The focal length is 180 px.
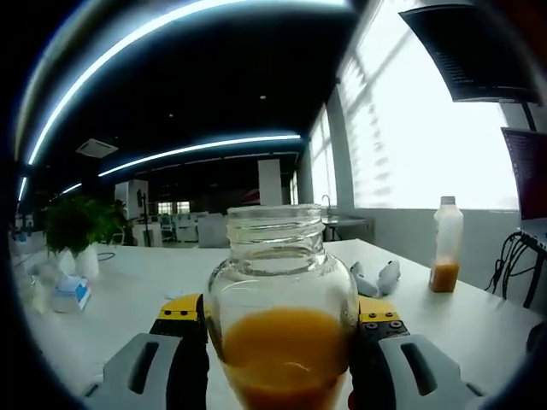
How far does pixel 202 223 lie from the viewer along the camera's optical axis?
2.55m

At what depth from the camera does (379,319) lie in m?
0.07

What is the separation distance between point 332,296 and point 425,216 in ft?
4.04

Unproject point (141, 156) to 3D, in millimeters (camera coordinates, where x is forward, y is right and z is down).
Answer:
(3572, -3734, -1450)

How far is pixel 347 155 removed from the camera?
2.18 m

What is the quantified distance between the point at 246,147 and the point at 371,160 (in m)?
3.72

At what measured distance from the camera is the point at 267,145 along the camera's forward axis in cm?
468.0

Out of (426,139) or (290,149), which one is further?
(290,149)

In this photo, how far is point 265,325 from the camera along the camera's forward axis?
6.2 centimetres

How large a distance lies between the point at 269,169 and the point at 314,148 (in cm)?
156.6

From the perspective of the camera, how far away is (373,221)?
1.64 metres

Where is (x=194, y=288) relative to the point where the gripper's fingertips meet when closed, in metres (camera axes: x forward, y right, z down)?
(0.295, -0.251, 0.155)

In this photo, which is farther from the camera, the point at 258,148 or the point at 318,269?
the point at 258,148

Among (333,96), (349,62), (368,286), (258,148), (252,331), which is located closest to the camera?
(252,331)

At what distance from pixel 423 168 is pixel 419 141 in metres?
0.19

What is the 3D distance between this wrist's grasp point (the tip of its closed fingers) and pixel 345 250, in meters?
0.68

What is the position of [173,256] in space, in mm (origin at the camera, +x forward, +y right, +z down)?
(742, -521, 218)

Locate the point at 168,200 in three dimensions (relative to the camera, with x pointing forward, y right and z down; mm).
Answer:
(4468, -3254, -317)

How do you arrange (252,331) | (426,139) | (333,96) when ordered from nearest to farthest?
1. (252,331)
2. (426,139)
3. (333,96)

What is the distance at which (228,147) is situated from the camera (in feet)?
14.83

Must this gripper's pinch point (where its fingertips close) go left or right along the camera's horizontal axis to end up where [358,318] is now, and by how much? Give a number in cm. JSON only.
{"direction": "right", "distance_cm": 2.7}

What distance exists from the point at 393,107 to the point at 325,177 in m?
2.19

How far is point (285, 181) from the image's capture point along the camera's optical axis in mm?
5134

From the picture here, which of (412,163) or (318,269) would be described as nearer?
(318,269)

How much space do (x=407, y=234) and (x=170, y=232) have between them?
200.54 inches

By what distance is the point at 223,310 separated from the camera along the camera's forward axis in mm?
65

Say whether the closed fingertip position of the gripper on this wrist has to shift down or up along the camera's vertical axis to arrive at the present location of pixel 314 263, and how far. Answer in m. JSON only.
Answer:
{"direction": "up", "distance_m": 0.033}
